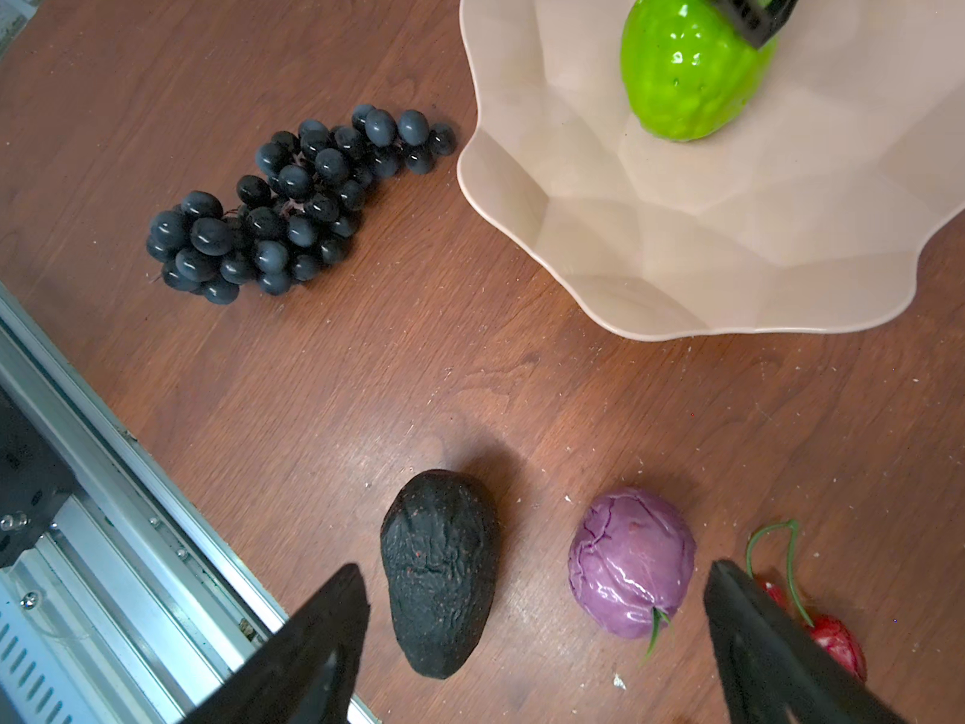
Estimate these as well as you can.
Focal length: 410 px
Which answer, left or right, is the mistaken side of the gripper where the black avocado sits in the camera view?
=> right
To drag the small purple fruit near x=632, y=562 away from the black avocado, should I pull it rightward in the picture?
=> yes
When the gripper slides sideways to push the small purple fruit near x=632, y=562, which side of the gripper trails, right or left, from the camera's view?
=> left
